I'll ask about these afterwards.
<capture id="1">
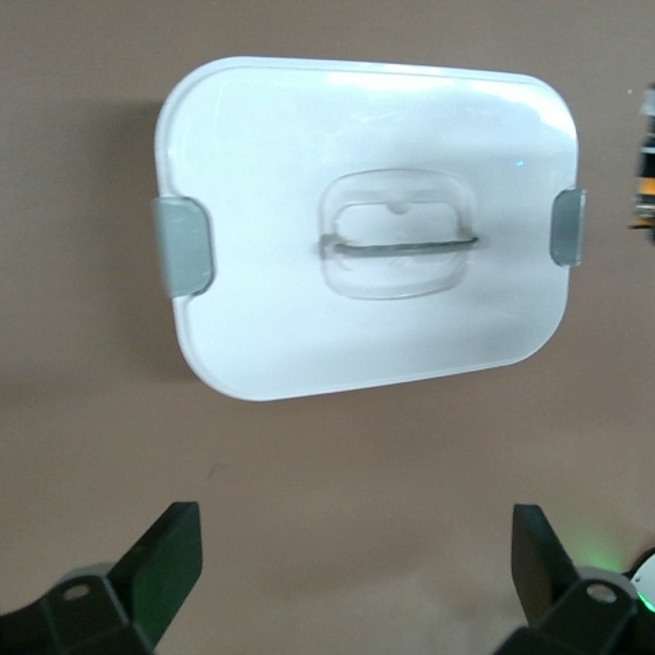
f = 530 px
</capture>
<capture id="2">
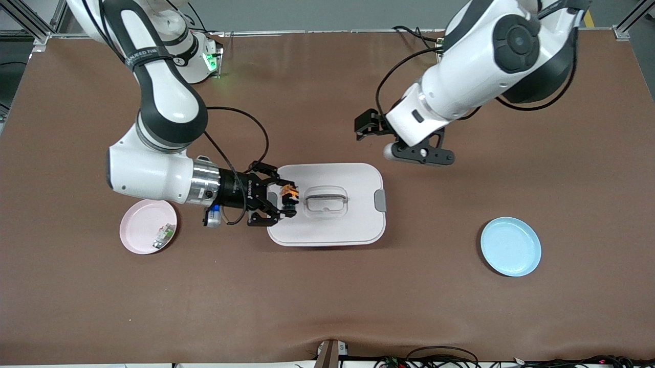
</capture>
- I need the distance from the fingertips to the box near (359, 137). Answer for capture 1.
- Close to 0.29 meters.
